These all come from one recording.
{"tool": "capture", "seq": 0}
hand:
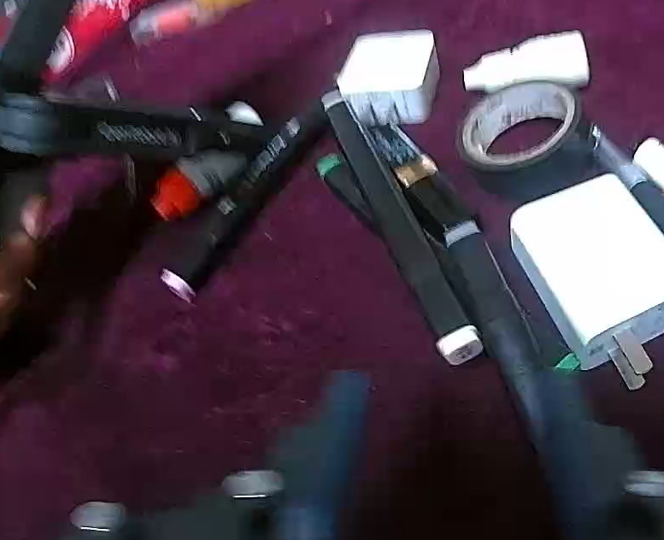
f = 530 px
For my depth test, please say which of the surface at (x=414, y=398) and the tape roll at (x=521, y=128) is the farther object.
tape roll at (x=521, y=128)

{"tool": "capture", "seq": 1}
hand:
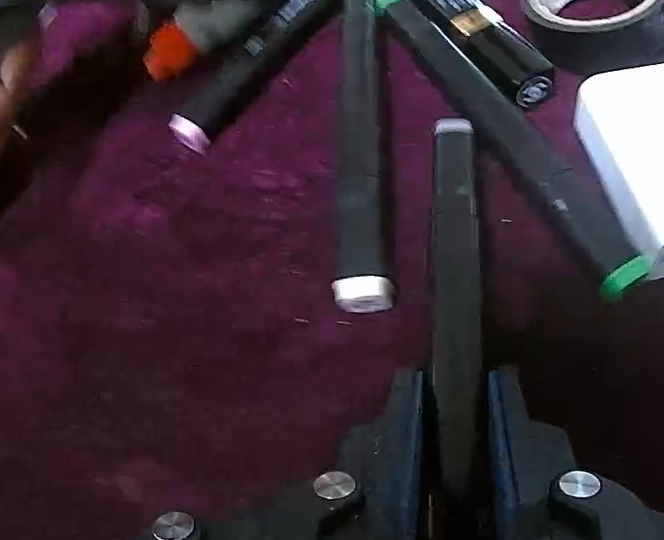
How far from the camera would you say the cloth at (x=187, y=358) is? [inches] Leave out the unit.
6.2

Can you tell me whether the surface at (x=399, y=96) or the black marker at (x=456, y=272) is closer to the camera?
black marker at (x=456, y=272)

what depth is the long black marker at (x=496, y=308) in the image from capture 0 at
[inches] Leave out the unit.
6.4

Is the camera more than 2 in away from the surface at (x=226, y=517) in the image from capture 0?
Yep.

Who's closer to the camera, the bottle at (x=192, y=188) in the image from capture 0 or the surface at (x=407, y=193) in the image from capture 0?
surface at (x=407, y=193) in the image from capture 0

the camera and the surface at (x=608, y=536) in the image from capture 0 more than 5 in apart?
Nope.

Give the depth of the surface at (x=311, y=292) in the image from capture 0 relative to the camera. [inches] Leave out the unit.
8.3

